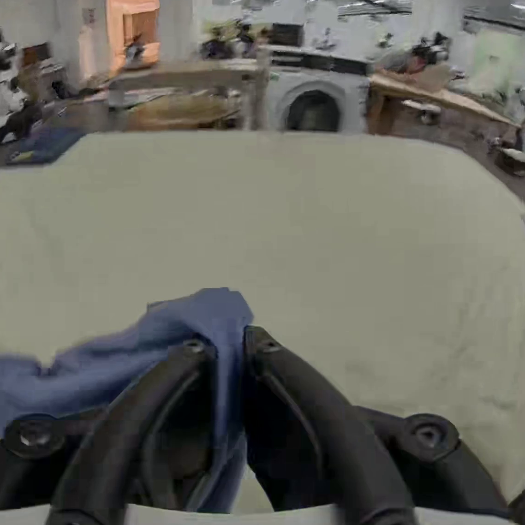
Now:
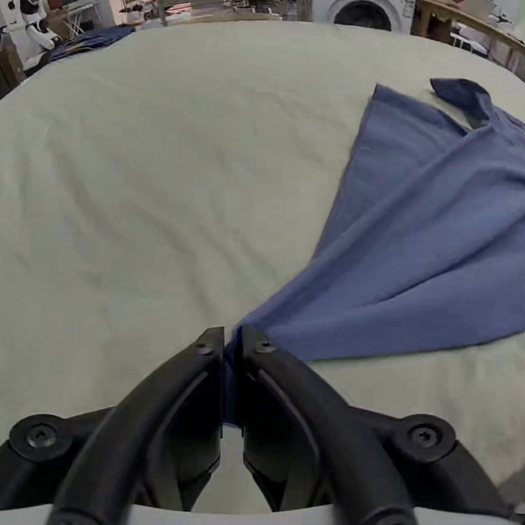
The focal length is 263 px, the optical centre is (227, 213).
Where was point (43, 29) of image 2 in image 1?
[14, 88]
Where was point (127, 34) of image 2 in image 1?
[78, 139]
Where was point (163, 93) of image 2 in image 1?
[86, 285]
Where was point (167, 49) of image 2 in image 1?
[103, 188]
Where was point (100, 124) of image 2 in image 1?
[33, 319]
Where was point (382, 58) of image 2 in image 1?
[317, 199]
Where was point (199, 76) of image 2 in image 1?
[121, 258]
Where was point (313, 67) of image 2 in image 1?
[235, 240]
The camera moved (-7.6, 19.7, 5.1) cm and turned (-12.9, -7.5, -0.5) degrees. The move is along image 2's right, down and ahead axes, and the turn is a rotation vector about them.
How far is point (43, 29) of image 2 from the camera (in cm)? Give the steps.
In image 1: (14, 88)
Lens distortion: too large to triangulate
Estimated depth ≈ 224.2 cm
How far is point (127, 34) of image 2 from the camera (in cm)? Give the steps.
In image 1: (78, 139)
Lens distortion: too large to triangulate
Estimated depth ≈ 76.2 cm
